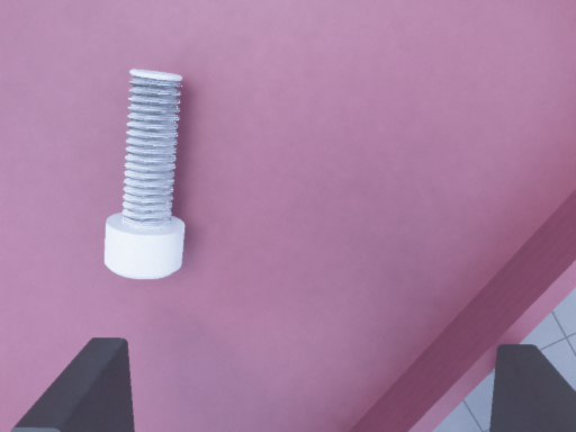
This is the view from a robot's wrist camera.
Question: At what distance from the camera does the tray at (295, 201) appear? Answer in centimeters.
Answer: It's roughly 13.9 centimeters from the lens.

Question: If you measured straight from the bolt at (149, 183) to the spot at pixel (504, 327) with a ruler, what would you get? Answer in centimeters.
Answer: About 8.7 centimeters, straight-line.

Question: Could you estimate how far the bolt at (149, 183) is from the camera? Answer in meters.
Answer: 0.127 meters from the camera.

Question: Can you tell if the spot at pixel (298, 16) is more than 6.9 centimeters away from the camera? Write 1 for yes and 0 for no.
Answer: 1

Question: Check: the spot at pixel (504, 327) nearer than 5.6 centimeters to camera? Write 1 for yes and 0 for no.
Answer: 0

